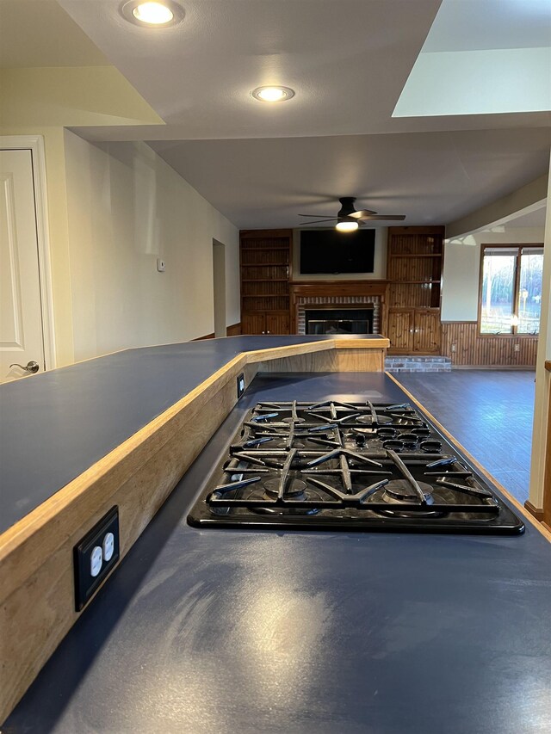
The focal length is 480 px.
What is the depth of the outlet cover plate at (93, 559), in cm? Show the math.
Edge pixels: (116, 505), (76, 611)
Actual size: about 14.9 cm
Size in pixels = sqrt((116 - 76)^2 + (611 - 505)^2) = 113 px
Distance from the camera = focal length * actual size / size in pixels = 480 * 14.9 / 113 = 63.3 cm
